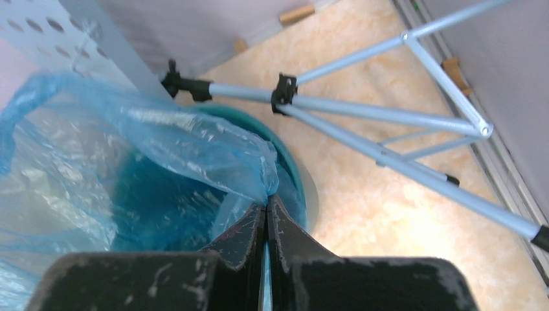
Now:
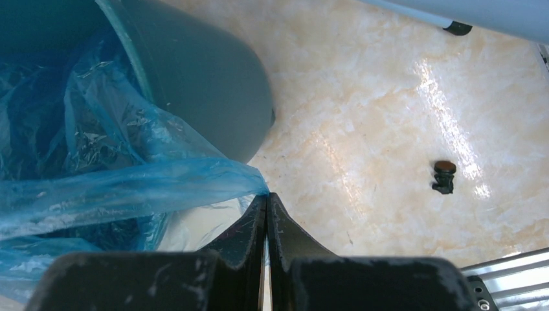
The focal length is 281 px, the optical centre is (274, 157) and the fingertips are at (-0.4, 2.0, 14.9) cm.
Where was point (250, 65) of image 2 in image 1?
[303, 179]
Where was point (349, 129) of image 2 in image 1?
[372, 239]
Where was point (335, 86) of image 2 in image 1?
[364, 206]
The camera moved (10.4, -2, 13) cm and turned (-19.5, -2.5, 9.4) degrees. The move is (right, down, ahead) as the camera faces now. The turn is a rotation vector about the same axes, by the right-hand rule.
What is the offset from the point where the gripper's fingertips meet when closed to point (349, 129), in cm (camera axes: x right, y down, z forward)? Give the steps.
Same point in image 1: (372, 239)
Lens distortion: small
With the camera's turn undone = (372, 239) rotated by (19.5, 2.5, -9.4) degrees = (387, 124)
Disparity in x = 387 - 349 = 38 px
Pixels from centre = 387 - 274 = 113 px
Depth = (focal length * move right - pixels from centre * move ahead) / disparity = (281 * 10.4 - 113 * 13) / 38 = (2922.4 - 1469) / 38 = 1453.4 / 38 = 38.2 cm
Right of the camera = (x - centre x) * depth / focal length = (349 - 274) * 38.2 / 281 = 10.2 cm
Down from the camera = (y - centre y) * depth / focal length = (129 - 157) * 38.2 / 281 = -3.8 cm
From the fingertips = (right, down, depth) - fingertips = (10.2, -3.8, 38.2) - (-0.4, 2.0, 14.9) = (10.6, -5.8, 23.3) cm
Between the fingers? no
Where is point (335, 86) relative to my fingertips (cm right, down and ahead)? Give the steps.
Same point in image 1: (364, 206)
Lens distortion: small
With the camera's turn undone = (364, 206) rotated by (19.5, 2.5, -9.4) degrees = (378, 93)
Disparity in x = 378 - 335 = 43 px
Pixels from centre = 378 - 274 = 104 px
Depth = (focal length * move right - pixels from centre * move ahead) / disparity = (281 * 10.4 - 104 * 13) / 43 = (2922.4 - 1352) / 43 = 1570.4 / 43 = 36.5 cm
Right of the camera = (x - centre x) * depth / focal length = (335 - 274) * 36.5 / 281 = 7.9 cm
Down from the camera = (y - centre y) * depth / focal length = (86 - 157) * 36.5 / 281 = -9.2 cm
From the fingertips = (right, down, depth) - fingertips = (7.9, -9.2, 36.5) - (-0.4, 2.0, 14.9) = (8.3, -11.2, 21.6) cm
Between the fingers? no
